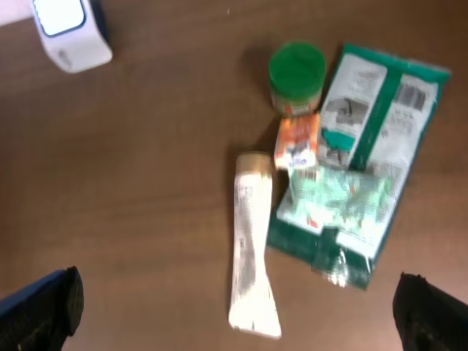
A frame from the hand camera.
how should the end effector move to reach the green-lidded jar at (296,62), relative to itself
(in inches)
Right: 3.0 in, up: 1.4 in, forward: 12.8 in.

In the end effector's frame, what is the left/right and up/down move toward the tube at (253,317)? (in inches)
Right: 1.1 in, down: 10.0 in.

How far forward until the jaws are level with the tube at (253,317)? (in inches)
8.4 in.

